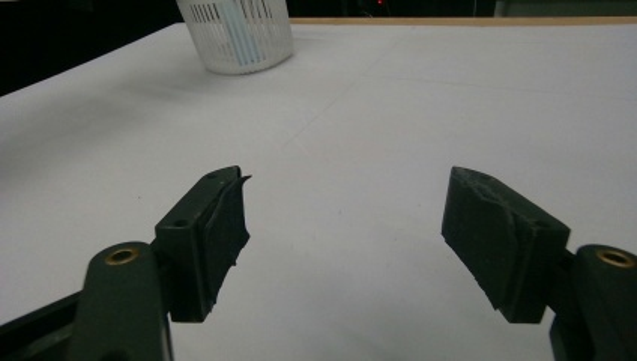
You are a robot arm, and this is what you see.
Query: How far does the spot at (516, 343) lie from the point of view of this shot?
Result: 12.8 cm
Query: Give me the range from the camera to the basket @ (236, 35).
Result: 35.0 cm
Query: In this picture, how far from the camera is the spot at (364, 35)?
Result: 42.1 cm
